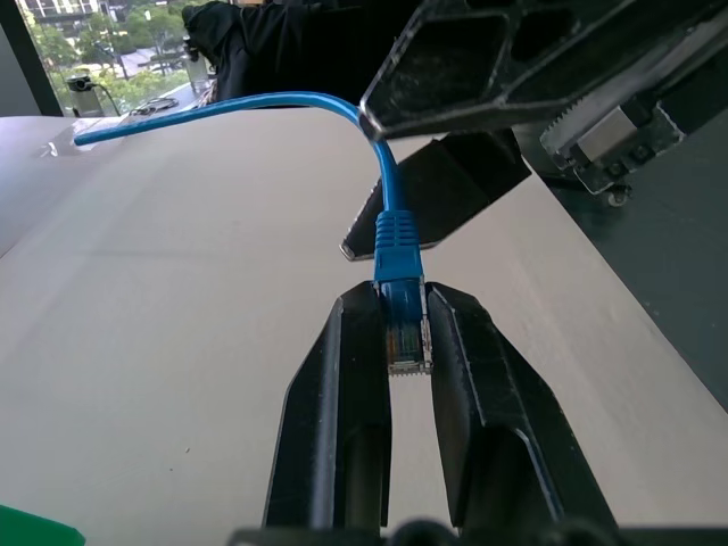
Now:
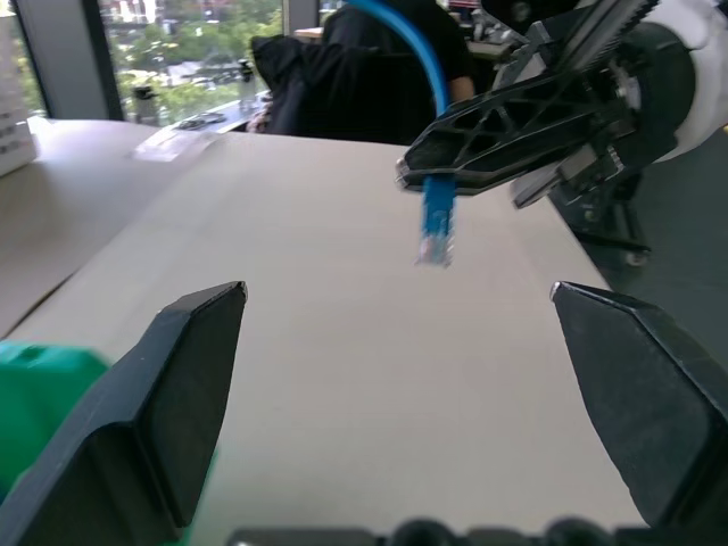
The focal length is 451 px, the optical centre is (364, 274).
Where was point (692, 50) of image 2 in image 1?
out of view
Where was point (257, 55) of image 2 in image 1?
[191, 26]
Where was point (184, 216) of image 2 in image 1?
[93, 217]
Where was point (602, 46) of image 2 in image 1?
out of view
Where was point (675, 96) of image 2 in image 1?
out of view
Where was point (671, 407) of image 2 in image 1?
on the gripper
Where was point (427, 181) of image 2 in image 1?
moved
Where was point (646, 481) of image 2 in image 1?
on the gripper
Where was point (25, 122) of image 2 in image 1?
out of view
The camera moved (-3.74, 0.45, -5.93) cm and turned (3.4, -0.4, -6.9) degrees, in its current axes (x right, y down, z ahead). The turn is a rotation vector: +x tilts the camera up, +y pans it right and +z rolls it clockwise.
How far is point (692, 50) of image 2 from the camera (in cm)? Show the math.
Same point in image 1: out of view, so can't triangulate
Depth by eye: about 16.2 cm
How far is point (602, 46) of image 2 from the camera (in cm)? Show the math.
Same point in image 1: out of view, so can't triangulate
Depth by eye: about 15.5 cm
